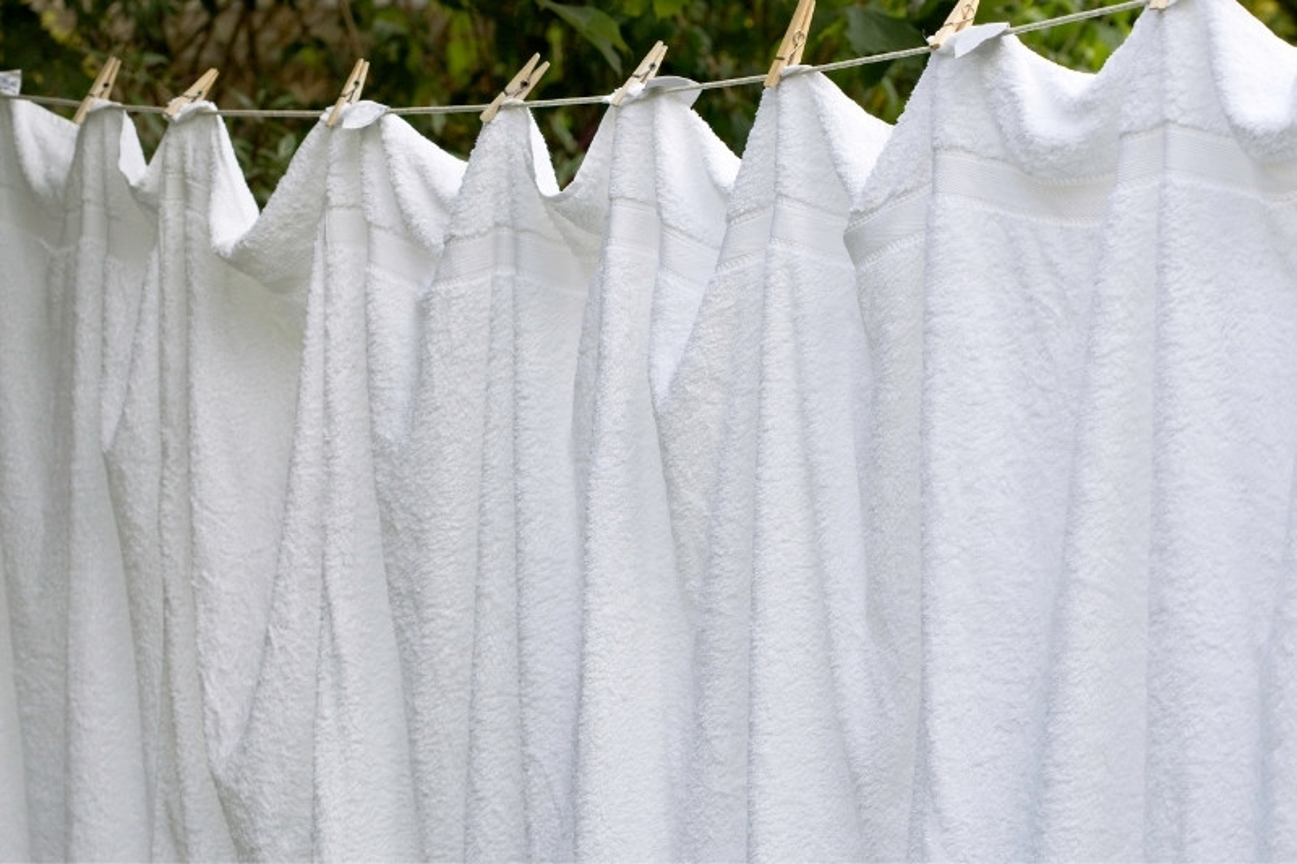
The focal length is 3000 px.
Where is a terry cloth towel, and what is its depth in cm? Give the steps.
Position in the image: (775, 495)
Endpoints: (775, 858), (788, 80)
Size in pixels = sqrt((788 - 775)**2 + (858 - 80)**2) = 778 px
Physical size ~ 88.0 cm
Depth = focal length * physical size / size in pixels = 3000 * 88.0 / 778 = 339.3 cm
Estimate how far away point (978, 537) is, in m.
3.191
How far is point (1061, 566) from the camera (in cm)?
314.7
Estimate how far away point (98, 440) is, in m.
4.153
